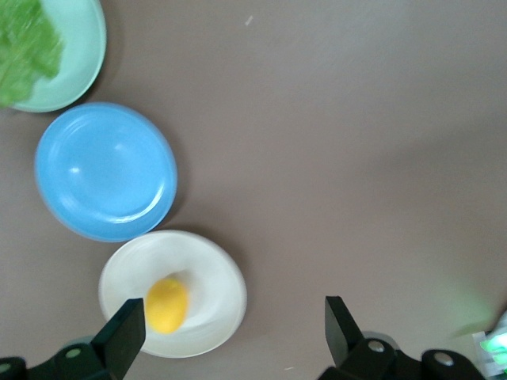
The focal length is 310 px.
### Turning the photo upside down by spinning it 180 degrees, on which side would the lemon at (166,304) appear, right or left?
Right

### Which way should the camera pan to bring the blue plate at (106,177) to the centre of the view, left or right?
Left

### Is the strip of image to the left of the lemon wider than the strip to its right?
No

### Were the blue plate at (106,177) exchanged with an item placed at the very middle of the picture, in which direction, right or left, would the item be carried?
Left

